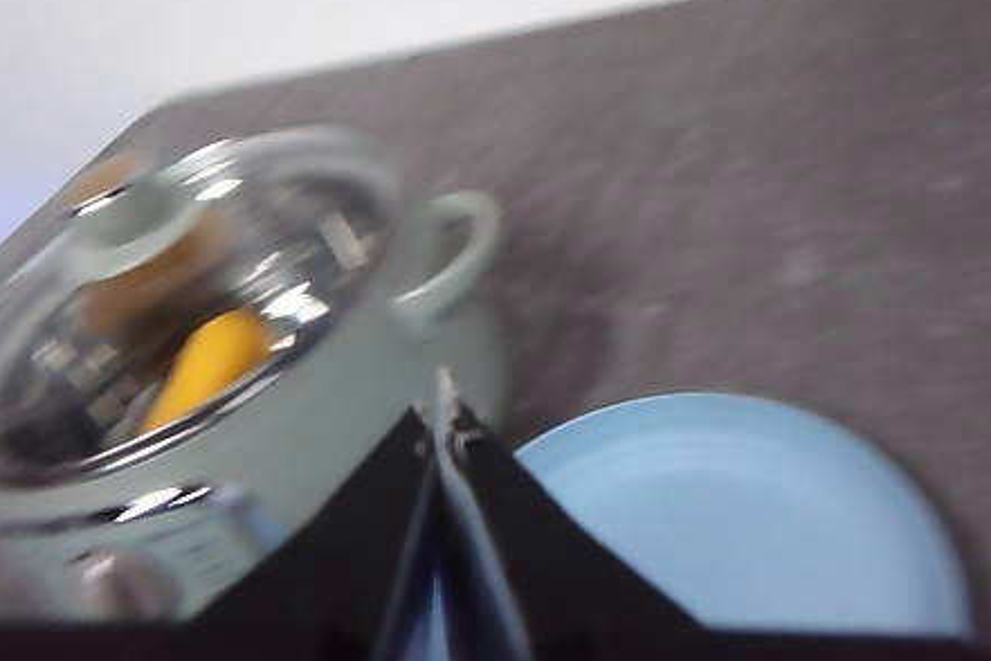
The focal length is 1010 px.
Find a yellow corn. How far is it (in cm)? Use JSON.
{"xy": [210, 360], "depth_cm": 49.6}
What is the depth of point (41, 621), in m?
0.52
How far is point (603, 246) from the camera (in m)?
0.58
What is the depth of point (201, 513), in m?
0.37
